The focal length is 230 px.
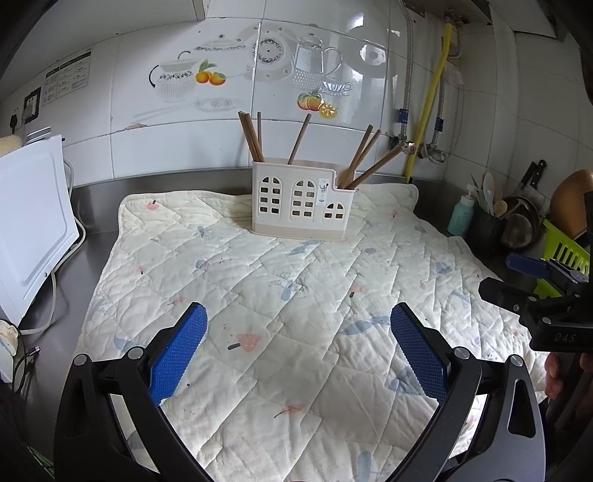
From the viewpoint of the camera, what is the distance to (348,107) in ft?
1.562

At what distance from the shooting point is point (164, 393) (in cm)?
5.9

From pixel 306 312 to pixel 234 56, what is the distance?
19.56 inches

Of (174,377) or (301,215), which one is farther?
(301,215)

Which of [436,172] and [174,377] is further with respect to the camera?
[436,172]

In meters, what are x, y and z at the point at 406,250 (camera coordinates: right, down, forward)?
(0.228, 0.022, 0.446)

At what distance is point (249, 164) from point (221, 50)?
0.277m

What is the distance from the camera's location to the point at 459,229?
0.551 meters

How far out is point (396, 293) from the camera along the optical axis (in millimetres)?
324

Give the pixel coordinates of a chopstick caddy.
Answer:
(301, 202)

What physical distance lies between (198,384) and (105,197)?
0.474m

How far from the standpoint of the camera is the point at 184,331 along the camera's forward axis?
8.5 cm

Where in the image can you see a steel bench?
[92,208]

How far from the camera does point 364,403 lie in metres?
0.173

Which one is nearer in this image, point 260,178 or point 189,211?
point 260,178

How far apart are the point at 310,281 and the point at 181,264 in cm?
20.9

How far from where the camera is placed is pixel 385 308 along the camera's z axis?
294 mm

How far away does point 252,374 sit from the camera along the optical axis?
19.7 centimetres

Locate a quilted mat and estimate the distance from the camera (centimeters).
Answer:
(296, 278), 34.0 centimeters

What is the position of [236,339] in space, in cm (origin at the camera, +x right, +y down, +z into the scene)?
(-6.9, 11.0, 23.1)
